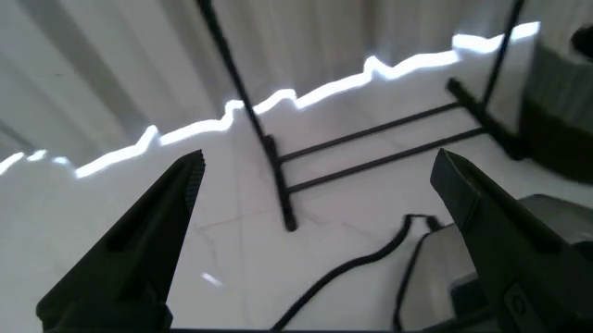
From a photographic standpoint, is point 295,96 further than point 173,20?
Yes

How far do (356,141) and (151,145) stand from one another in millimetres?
802

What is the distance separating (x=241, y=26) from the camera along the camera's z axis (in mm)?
1014

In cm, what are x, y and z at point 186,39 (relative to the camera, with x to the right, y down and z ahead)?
(-35.7, -43.7, 100.4)

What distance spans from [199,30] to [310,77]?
43.5 cm

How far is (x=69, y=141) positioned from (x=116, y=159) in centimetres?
17.6

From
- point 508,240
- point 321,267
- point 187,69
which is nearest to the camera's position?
point 508,240

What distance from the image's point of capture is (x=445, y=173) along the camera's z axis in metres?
0.201

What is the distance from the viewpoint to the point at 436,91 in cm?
111.2

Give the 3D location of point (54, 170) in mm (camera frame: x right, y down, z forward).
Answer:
(-978, 5, 1221)

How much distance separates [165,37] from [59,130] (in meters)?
0.551

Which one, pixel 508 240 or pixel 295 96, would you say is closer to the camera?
pixel 508 240

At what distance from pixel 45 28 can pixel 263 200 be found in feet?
2.710

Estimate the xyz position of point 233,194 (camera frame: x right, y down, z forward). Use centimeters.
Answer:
(-20.1, 8.6, 100.8)

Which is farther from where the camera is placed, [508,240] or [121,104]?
[121,104]

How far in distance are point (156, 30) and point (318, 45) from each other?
0.553 m

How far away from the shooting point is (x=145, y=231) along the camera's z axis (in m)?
0.146

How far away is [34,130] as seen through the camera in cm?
109.1

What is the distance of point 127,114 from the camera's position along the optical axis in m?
1.150

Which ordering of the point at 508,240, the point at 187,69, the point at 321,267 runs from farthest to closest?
the point at 187,69
the point at 321,267
the point at 508,240

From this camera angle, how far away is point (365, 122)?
1093 mm

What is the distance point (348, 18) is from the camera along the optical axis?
1051mm

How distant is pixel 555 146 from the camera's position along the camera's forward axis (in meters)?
0.780
